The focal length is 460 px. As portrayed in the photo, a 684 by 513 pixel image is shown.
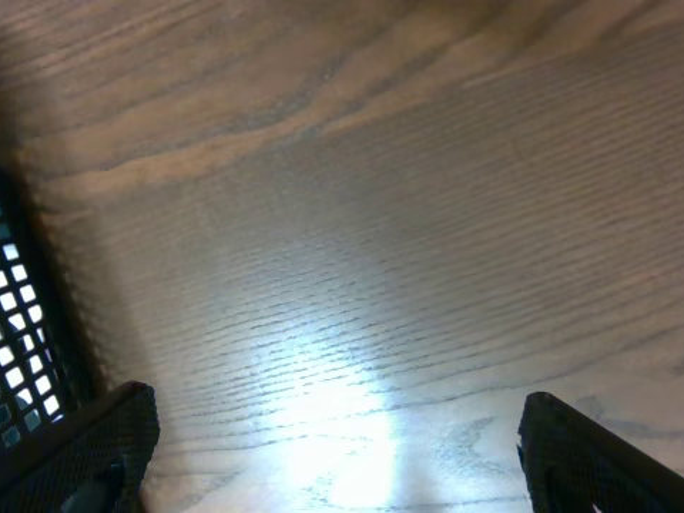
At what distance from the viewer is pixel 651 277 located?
0.241m

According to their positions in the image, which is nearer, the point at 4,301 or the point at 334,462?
the point at 4,301

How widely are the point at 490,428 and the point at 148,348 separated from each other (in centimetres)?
20.9

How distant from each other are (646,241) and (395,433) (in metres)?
0.172

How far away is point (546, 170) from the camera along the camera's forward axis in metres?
0.235

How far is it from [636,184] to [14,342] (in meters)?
0.327

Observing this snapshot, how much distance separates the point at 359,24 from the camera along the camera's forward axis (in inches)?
9.01

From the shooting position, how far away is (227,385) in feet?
0.920

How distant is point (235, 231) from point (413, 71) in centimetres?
12.7

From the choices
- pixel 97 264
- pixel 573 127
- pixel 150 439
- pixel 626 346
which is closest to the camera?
pixel 150 439

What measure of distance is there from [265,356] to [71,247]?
0.132m

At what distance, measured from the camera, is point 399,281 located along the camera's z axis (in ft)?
0.838

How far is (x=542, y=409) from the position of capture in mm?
86

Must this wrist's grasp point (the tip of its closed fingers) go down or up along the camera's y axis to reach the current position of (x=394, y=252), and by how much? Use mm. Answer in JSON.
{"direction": "up", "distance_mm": 36}

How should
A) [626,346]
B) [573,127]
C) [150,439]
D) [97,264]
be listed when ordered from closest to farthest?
1. [150,439]
2. [573,127]
3. [626,346]
4. [97,264]

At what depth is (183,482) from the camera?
0.981 feet

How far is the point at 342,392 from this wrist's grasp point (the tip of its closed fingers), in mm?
184

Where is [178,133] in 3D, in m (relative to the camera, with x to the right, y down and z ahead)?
(-0.089, -0.067, 0.250)

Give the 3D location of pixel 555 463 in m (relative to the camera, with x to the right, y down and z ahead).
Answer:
(0.037, 0.036, 0.081)

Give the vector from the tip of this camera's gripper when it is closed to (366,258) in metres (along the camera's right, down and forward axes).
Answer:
(0.015, -0.033, 0.159)

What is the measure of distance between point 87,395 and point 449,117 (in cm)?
26.5

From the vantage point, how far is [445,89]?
231 mm

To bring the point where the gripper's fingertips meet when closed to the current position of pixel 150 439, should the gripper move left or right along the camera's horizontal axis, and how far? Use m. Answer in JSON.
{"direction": "left", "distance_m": 0.038}

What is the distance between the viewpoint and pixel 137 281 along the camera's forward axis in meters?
0.271

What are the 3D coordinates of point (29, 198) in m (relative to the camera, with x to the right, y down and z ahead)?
(-0.184, -0.034, 0.267)

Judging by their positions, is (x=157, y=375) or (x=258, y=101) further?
(x=157, y=375)

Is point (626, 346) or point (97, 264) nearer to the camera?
point (626, 346)
